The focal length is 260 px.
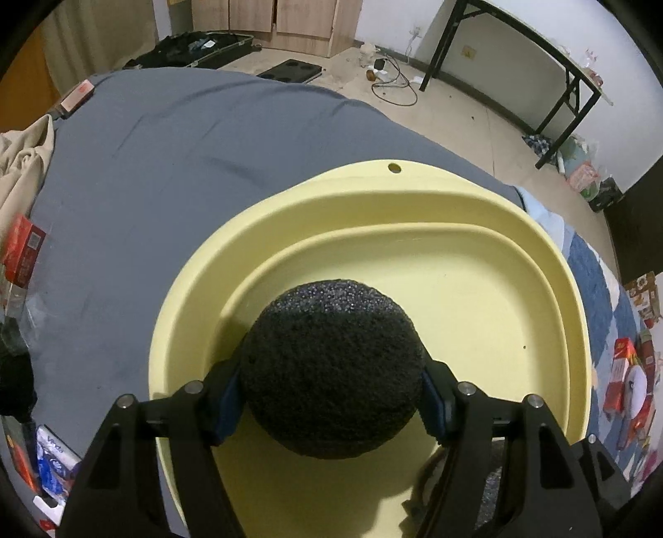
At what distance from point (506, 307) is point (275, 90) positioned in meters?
0.254

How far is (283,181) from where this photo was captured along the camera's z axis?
157mm

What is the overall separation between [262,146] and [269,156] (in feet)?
0.039

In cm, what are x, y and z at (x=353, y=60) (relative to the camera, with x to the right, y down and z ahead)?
(15.9, -125.7, 113.1)

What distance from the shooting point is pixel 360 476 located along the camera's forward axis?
99 mm

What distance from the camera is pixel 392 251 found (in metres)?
0.131

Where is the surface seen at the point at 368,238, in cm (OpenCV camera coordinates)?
(2.0, -1.6, 12.4)

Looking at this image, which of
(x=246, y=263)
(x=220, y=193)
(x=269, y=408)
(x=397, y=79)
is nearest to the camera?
(x=269, y=408)

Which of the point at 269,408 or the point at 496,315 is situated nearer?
the point at 269,408

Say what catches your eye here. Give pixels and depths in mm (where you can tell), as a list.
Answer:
- black foam ball (332, 368): 79 mm
- grey bedsheet (166, 166): 147 mm
- pale yellow plastic basin (414, 199): 117 mm
- blue-and-white checked cover (589, 286)
- black folding table (524, 30)

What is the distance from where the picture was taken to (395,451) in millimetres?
105

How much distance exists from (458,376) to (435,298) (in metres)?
0.049

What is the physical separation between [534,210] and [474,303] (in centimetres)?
13.1

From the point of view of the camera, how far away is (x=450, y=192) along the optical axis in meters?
0.117

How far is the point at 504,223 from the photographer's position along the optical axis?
125 mm

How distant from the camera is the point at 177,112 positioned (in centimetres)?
16.6

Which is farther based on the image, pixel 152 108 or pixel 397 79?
pixel 397 79

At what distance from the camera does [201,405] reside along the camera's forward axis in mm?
65
